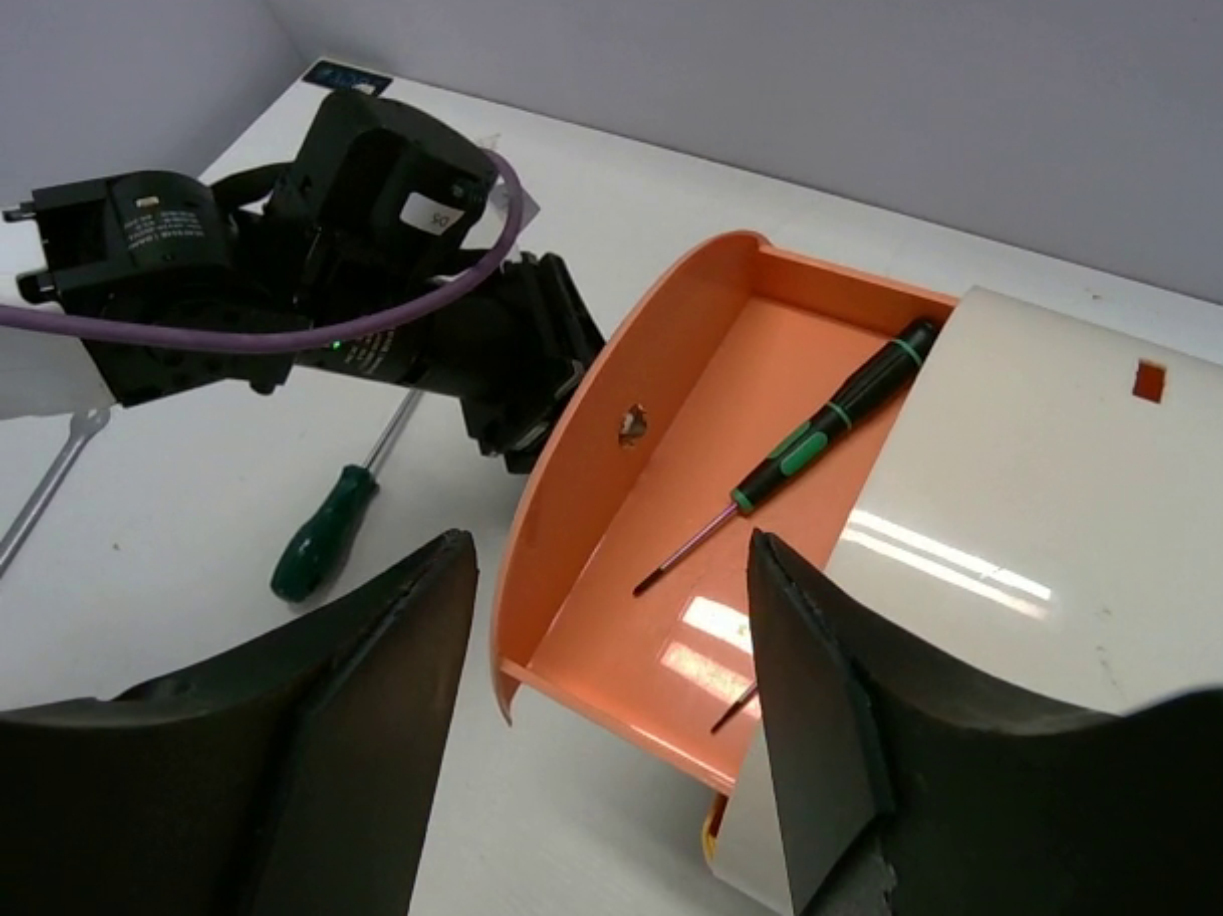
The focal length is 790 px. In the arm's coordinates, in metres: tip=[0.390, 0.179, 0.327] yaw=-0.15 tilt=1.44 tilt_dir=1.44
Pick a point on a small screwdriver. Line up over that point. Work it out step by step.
Small screwdriver: pixel (898, 360)
Where the gripper would land: (699, 716)
Gap right in the picture ~ 0.080 m
Gap up in the picture ~ 0.118 m
Picture right, in the arm's axes = (cos(yaw), sin(yaw)) = (cos(-0.15), sin(-0.15)) = (0.989, -0.149)
Picture up, in the arm's axes = (-sin(yaw), cos(yaw)) = (0.149, 0.989)
Move = gap right * picture right + gap up * picture up = 0.080 * (0.989, -0.149) + 0.118 * (0.149, 0.989) = (0.097, 0.105) m
New position = tip + move = (0.390, 0.179) + (0.097, 0.105) = (0.487, 0.284) m
Distance to move = sqrt(0.097**2 + 0.105**2) = 0.143 m
Lined up to begin with (within 0.02 m)? 0.143 >= 0.02, so no
